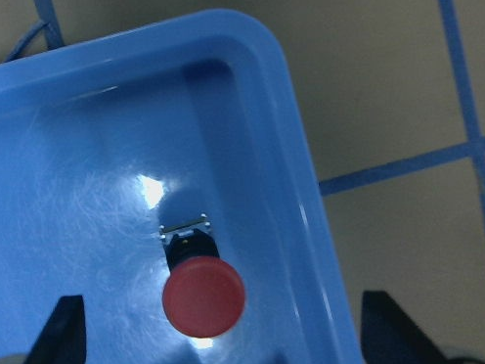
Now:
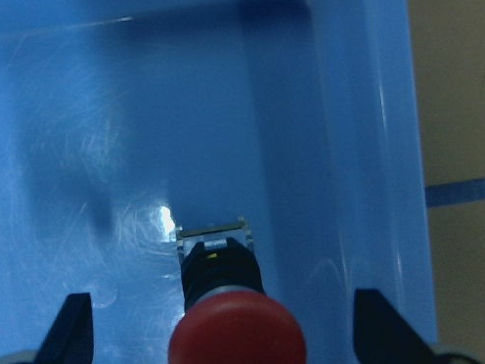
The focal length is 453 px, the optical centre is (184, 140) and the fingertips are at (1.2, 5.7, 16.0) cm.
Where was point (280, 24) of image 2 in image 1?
[212, 79]
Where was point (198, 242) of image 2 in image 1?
[175, 234]
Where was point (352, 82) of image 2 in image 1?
[262, 115]
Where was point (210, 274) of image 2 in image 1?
[184, 253]
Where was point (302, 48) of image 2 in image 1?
[229, 93]
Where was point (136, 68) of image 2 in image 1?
[119, 120]
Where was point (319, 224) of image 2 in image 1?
[256, 213]
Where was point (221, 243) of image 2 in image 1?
[190, 232]
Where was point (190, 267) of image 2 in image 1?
[171, 251]
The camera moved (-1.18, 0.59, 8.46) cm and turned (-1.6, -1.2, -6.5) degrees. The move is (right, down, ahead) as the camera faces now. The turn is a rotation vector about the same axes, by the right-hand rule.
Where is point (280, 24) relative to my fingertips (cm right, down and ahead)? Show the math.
Match in image 1: (212, 79)
Lens distortion: small
With the camera's turn undone = (212, 79) rotated by (1.6, 1.2, 6.5) degrees = (229, 70)
Disparity in x = 229 - 280 = -51 px
Pixels from centre = 229 - 184 = 45 px
Depth = (focal length * move right - pixels from centre * move ahead) / disparity = (453 * (-1.18) - 45 * 8.46) / (-51) = (-534.54 - 380.7) / (-51) = -915.24 / (-51) = 17.9 cm
Right of the camera = (x - centre x) * depth / focal length = (280 - 184) * 17.9 / 453 = 3.8 cm
Down from the camera = (y - centre y) * depth / focal length = (24 - 140) * 17.9 / 453 = -4.6 cm
From the fingertips = (right, down, depth) - fingertips = (3.8, -4.6, 17.9) - (1.2, 5.7, 16.0) = (2.6, -10.3, 1.9) cm
Between the fingers? no
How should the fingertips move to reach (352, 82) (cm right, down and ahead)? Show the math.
Match in image 1: (262, 115)
Lens distortion: small
With the camera's turn undone = (262, 115) rotated by (1.6, 1.2, 6.5) degrees = (275, 112)
Disparity in x = 275 - 352 = -77 px
Pixels from centre = 275 - 184 = 91 px
Depth = (focal length * move right - pixels from centre * move ahead) / disparity = (453 * (-1.18) - 91 * 8.46) / (-77) = (-534.54 - 769.86) / (-77) = -1304.4 / (-77) = 16.9 cm
Right of the camera = (x - centre x) * depth / focal length = (352 - 184) * 16.9 / 453 = 6.3 cm
Down from the camera = (y - centre y) * depth / focal length = (82 - 140) * 16.9 / 453 = -2.2 cm
From the fingertips = (right, down, depth) - fingertips = (6.3, -2.2, 16.9) - (1.2, 5.7, 16.0) = (5.1, -7.9, 0.9) cm
Between the fingers? no
